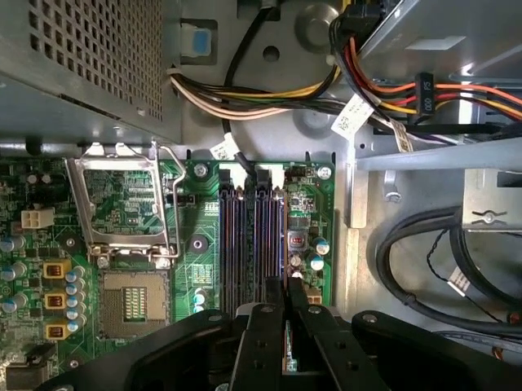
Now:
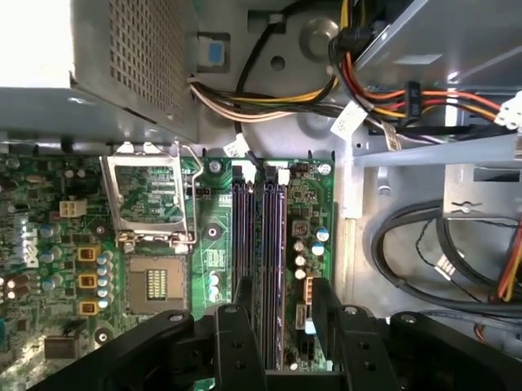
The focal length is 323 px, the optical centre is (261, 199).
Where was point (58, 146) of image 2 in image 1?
[22, 147]
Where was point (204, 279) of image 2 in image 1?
[189, 298]
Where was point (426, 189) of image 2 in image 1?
[440, 196]
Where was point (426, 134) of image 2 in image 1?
[439, 134]
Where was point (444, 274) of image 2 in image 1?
[458, 289]
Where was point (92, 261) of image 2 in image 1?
[60, 279]
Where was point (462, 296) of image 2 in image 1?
[479, 315]
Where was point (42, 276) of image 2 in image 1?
[3, 295]
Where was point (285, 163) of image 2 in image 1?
[280, 166]
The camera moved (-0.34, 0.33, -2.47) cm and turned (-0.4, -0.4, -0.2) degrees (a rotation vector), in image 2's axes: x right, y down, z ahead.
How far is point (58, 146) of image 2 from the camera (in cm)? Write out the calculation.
Match in image 1: (22, 147)
Lens distortion: small
With the camera's turn undone = (22, 147) rotated by (0.4, 0.4, 0.2) degrees = (25, 144)
Parallax in x = 25 − 58 = -33 px
Pixels from centre = 25 − 261 = -236 px
Depth = (focal length × move right − pixels from centre × move ahead) ÷ parallax = (323 × (-0.34) − (-236) × (-2.47)) ÷ (-33) = (-109.82 − 582.92) ÷ (-33) = -692.74 ÷ (-33) = 21.0 cm
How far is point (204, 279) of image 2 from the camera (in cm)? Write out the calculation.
Match in image 1: (189, 298)
Lens distortion: small
With the camera's turn undone = (189, 298) rotated by (0.4, 0.4, 0.2) degrees = (191, 295)
Parallax in y = 295 − 279 = 16 px
Pixels from centre = 295 − 199 = 96 px
Depth = (focal length × move down − pixels from centre × move ahead) ÷ parallax = (323 × 0.33 − 96 × (-2.47)) ÷ 16 = (106.59 − (-237.12)) ÷ 16 = 343.71 ÷ 16 = 21.5 cm
